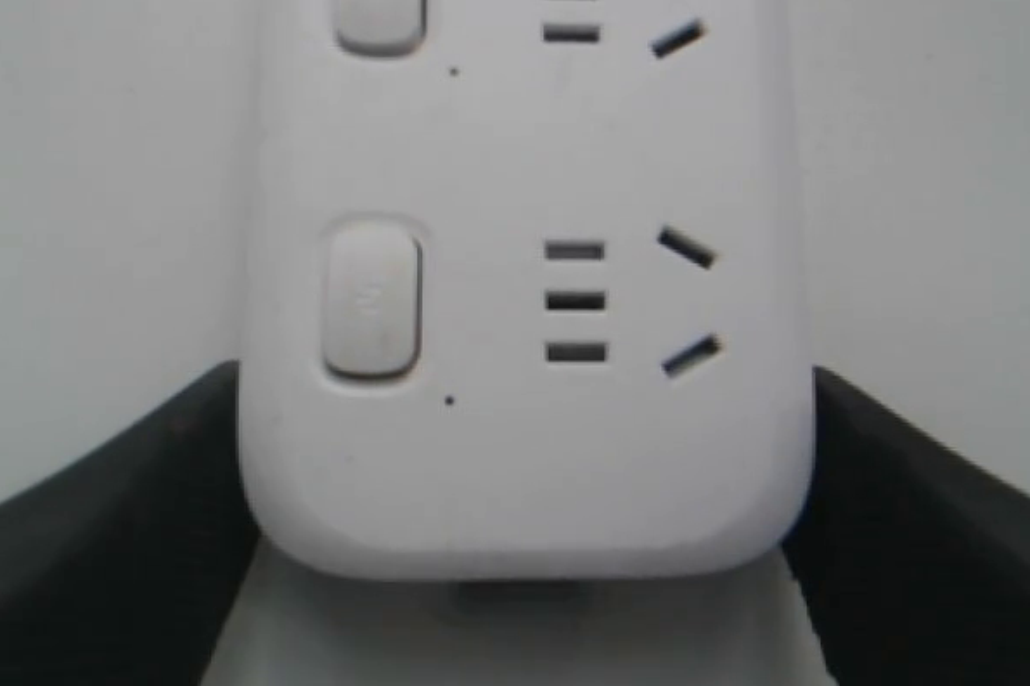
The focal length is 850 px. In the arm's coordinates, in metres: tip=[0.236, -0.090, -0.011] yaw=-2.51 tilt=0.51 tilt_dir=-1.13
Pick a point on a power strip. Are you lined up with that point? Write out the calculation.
Power strip: at (527, 354)
Where the gripper would land: (529, 464)
Error right in the image ≈ -0.004 m
Error up in the image ≈ 0.015 m
Image right, in the arm's axes = (cos(yaw), sin(yaw)) = (cos(-2.51), sin(-2.51)) = (-0.807, -0.590)
Image up, in the arm's axes = (-sin(yaw), cos(yaw)) = (0.590, -0.807)
Move = error right * image right + error up * image up = -0.004 * (-0.807, -0.590) + 0.015 * (0.590, -0.807) = (0.012, -0.010) m
New position = tip + move = (0.236, -0.090) + (0.012, -0.010) = (0.248, -0.100) m
Distance to move = sqrt(0.012^2 + (-0.010)^2) = 0.016 m
Lined up (within 0.02 m)? 0.016 < 0.02, so yes
